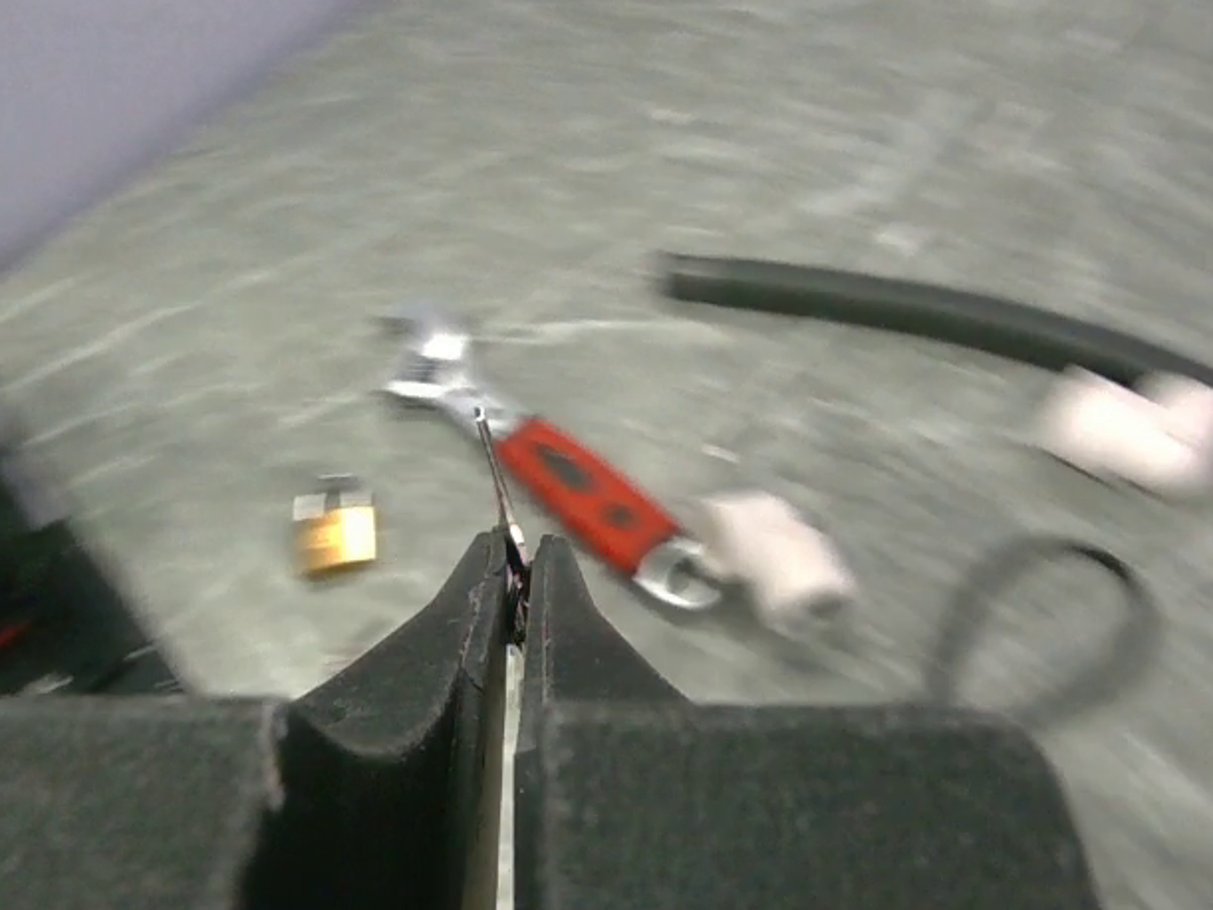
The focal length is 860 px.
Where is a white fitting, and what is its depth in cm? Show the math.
Pixel: (771, 551)
Endpoints: (717, 495), (836, 625)
Size in pixels = sqrt((836 - 717)^2 + (625 - 495)^2) = 176 px
Real size ≈ 7.6 cm
Distance from the camera = focal length * real size / size in pixels = 860 * 7.6 / 176 = 37.1 cm
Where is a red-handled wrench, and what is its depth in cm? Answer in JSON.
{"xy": [618, 521], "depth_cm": 39.4}
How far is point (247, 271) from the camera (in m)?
0.571
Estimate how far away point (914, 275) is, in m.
0.450
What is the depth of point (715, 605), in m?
0.378
